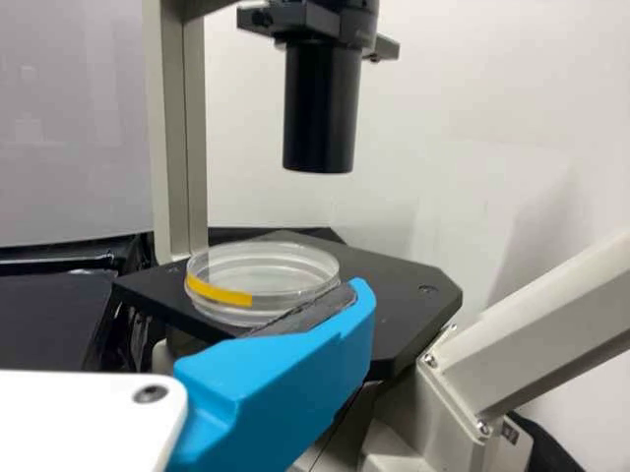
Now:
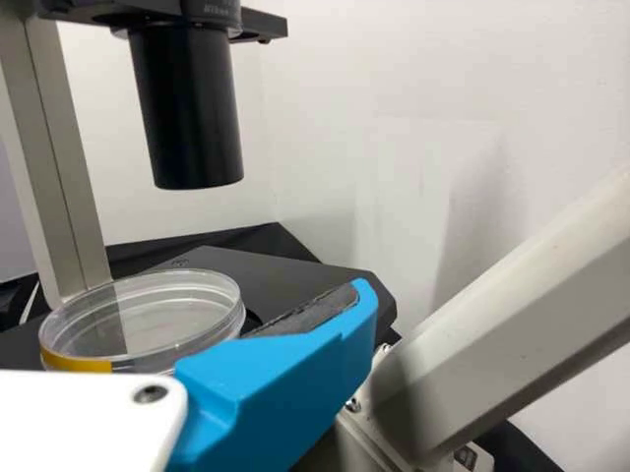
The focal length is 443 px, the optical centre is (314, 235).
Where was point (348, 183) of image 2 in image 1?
[412, 197]
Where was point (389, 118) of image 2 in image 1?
[463, 140]
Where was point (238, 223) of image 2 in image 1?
[293, 224]
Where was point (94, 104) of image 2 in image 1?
hidden
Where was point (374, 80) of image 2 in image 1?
[453, 104]
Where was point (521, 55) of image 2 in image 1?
[602, 97]
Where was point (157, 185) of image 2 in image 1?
[283, 166]
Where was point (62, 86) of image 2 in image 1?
[201, 78]
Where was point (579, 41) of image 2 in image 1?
out of view
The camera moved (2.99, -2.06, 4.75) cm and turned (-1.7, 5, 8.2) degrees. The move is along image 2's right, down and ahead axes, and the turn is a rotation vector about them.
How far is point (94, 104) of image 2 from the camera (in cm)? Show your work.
Same point in image 1: hidden, so can't triangulate
Estimated depth ~ 99.9 cm
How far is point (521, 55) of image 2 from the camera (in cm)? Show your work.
Same point in image 1: (602, 97)
Lens distortion: small
Corrected for the turn = (602, 97) rotated by (1.7, -5, -8.2) degrees = (530, 54)
Shift in x = 530 - 521 = 9 px, too small to triangulate
Estimated depth ~ 32.5 cm
